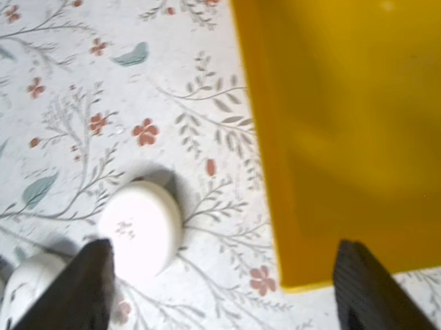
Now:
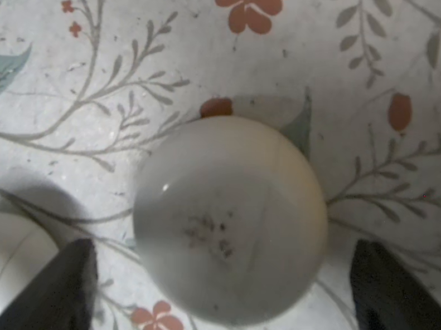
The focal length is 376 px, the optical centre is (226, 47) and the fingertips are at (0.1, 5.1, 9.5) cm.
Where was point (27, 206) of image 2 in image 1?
[54, 252]
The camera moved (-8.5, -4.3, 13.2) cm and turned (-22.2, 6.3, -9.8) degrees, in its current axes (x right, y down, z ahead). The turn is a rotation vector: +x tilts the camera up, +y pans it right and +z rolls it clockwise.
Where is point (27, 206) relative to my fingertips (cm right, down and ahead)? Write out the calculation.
In image 1: (54, 252)
Lens distortion: small, but non-square pixels can throw off triangulation
Estimated depth ≈ 11.9 cm
Right of the camera ≈ -6.3 cm
Down from the camera ≈ 4.7 cm
Offset = (right, down, depth) − fingertips = (-6.3, 4.7, 11.9) − (0.1, 5.1, 9.5) = (-6.4, -0.4, 2.4) cm
Between the fingers? no
